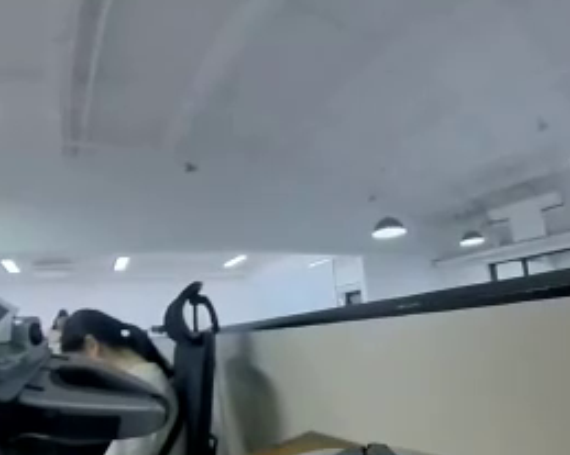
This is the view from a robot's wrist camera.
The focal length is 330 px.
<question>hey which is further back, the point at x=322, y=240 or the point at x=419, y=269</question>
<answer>the point at x=419, y=269</answer>
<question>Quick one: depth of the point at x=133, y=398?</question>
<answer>0.7 feet</answer>
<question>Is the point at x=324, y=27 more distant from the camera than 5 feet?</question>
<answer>yes</answer>
